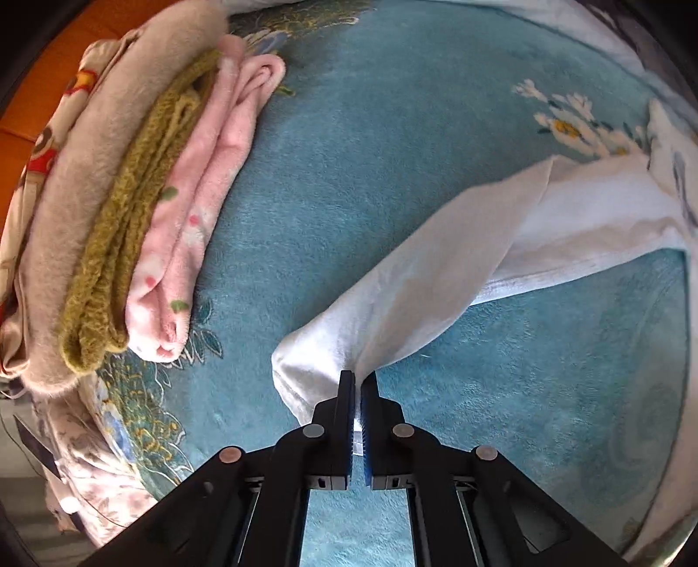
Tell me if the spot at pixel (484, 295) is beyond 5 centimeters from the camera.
Yes.

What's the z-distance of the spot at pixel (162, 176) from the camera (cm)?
14.6

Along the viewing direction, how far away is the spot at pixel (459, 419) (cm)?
11.4

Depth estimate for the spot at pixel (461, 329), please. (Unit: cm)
11.4

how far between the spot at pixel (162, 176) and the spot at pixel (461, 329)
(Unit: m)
0.223

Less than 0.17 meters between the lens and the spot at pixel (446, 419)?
Yes.

